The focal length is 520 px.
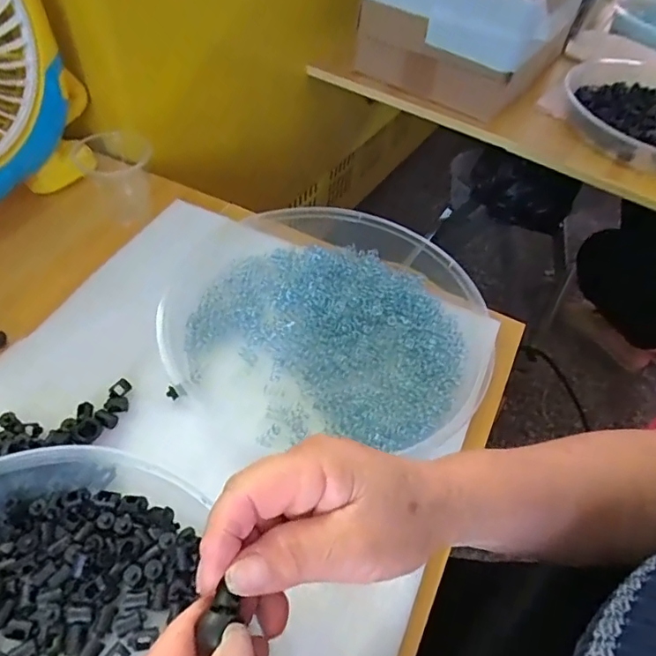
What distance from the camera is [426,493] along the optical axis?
0.22m

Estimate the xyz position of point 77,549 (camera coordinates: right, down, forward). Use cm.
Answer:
(-13.7, 12.1, 28.2)

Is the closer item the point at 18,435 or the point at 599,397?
the point at 18,435

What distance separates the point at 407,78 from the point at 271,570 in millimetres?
822

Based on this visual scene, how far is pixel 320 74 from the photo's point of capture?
0.84 meters

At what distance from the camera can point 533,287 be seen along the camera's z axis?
1.68 meters

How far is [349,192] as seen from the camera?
1.69m

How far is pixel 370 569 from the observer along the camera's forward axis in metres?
0.20

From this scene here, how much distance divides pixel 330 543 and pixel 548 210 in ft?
2.84

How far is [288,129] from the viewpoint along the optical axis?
1252 mm

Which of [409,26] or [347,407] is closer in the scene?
[347,407]

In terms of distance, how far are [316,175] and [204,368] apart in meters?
1.23

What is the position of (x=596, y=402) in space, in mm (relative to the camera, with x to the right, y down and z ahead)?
(684, 190, 1314)

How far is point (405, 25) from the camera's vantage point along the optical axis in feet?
2.63

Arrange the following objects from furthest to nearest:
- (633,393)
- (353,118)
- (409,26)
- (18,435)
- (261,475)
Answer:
1. (633,393)
2. (353,118)
3. (409,26)
4. (18,435)
5. (261,475)

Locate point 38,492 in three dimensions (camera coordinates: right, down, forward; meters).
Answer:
(-0.169, 0.096, 0.301)

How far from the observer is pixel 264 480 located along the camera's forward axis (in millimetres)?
203

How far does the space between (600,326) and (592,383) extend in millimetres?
191

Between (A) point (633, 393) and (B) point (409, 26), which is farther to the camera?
(A) point (633, 393)

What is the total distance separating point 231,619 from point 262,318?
0.25 metres

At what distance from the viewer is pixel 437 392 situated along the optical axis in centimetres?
37.9

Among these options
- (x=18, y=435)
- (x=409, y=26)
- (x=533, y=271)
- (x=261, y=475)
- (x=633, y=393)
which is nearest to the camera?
(x=261, y=475)

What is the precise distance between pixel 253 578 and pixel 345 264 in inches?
12.07
